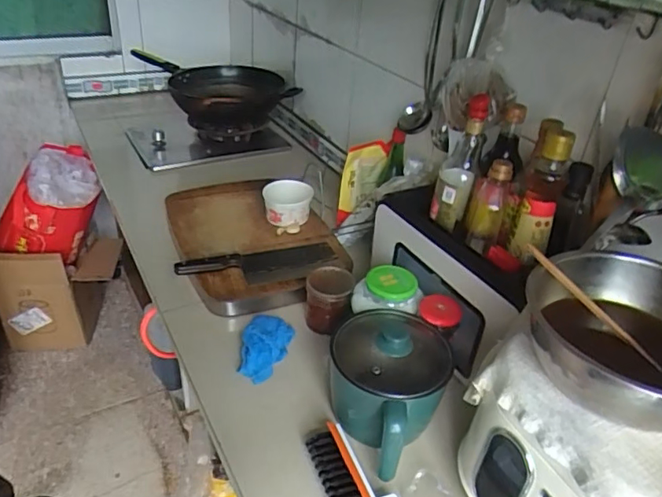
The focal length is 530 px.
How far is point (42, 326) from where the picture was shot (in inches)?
68.51

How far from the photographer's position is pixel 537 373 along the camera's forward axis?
568 millimetres

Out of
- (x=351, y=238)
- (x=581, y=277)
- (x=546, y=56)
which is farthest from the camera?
(x=351, y=238)

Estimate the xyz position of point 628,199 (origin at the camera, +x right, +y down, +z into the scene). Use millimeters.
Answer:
(373, -62, 663)

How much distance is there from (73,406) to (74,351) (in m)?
0.245

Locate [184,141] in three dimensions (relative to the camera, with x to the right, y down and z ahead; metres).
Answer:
(-0.427, -0.310, 1.541)

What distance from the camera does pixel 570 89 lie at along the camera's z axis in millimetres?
824

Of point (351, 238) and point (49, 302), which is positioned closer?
point (351, 238)

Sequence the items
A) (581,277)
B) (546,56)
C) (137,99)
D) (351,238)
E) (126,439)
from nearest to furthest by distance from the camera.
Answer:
1. (581,277)
2. (546,56)
3. (351,238)
4. (126,439)
5. (137,99)

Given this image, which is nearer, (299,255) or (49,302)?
(299,255)

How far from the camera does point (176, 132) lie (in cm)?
154.6

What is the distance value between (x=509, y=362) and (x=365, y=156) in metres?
0.670

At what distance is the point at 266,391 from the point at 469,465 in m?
0.331

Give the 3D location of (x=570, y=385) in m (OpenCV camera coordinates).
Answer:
(0.245, 0.140, 0.542)

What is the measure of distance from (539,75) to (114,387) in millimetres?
1535

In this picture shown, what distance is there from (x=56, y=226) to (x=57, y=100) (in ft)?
1.637

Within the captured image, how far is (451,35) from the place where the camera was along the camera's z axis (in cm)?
106.4

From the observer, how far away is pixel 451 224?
862 mm

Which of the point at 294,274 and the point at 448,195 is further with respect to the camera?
the point at 294,274

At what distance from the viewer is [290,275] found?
3.211ft

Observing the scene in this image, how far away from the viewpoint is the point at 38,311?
1.708m

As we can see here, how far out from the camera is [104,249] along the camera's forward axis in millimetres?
1828

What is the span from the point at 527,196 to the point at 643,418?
34.4 cm
